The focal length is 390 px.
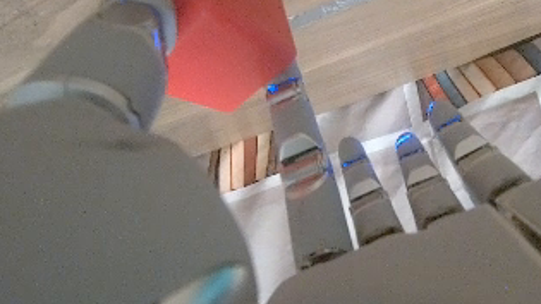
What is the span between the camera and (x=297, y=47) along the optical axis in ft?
1.160

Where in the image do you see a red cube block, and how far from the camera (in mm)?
[222,11], 125 mm

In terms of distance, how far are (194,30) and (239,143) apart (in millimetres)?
521

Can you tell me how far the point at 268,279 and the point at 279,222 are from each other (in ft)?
0.266

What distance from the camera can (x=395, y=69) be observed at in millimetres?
448

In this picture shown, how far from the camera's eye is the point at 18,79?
34.1cm

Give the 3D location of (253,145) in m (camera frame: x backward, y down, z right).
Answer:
(-0.634, -0.010, -0.019)

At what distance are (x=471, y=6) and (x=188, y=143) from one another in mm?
416

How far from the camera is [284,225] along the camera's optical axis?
0.600m

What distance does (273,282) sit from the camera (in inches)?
23.87

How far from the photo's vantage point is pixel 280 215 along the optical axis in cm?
60.4

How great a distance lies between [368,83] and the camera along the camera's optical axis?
1.576ft

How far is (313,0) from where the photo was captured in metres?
0.284

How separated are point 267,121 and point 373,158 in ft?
0.516

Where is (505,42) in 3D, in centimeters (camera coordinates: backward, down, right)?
(-42.4, -12.8, 29.3)
